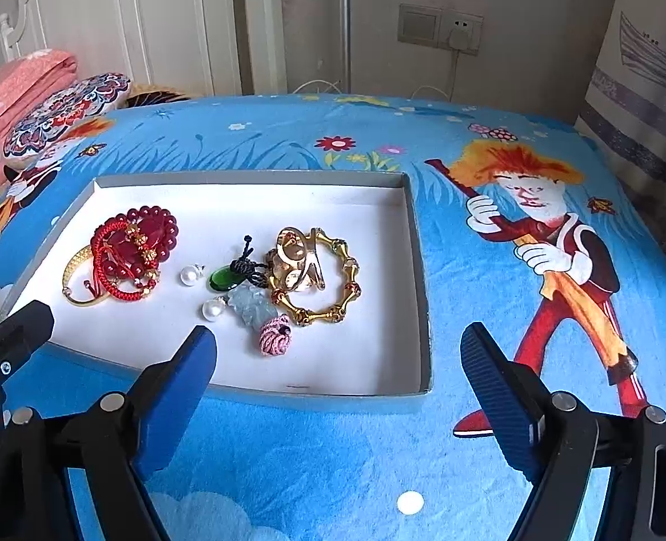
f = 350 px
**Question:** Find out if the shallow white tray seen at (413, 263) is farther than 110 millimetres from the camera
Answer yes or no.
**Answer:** yes

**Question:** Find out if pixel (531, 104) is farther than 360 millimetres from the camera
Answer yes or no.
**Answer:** yes

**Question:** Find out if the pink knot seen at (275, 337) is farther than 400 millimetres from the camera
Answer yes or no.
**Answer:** no

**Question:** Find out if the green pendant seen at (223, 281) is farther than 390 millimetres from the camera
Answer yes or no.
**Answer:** no

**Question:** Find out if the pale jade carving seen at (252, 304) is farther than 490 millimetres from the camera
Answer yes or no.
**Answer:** no

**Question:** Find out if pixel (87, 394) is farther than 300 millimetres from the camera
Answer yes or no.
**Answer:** no

